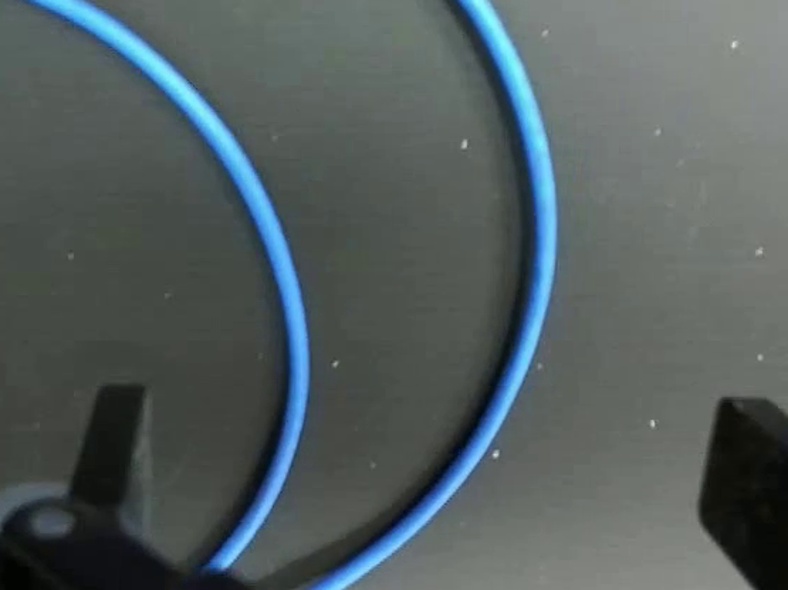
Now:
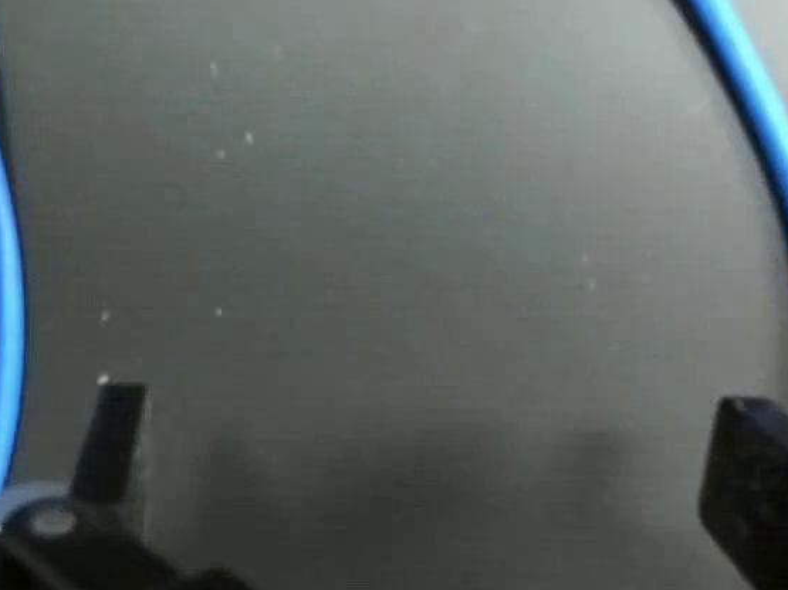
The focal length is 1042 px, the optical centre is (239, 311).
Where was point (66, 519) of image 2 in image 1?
on the gripper
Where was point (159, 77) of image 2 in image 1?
out of view
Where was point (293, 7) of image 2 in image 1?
out of view
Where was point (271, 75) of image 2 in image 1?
out of view
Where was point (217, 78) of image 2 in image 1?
out of view
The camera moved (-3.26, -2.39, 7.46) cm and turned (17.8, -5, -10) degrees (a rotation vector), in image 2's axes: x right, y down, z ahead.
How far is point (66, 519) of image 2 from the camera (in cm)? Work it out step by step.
Same point in image 1: it moves with the camera, so can't triangulate
Depth by eye ≈ 11.5 cm
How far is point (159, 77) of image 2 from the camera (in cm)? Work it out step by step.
Same point in image 1: out of view, so can't triangulate
Depth by eye ≈ 21.3 cm
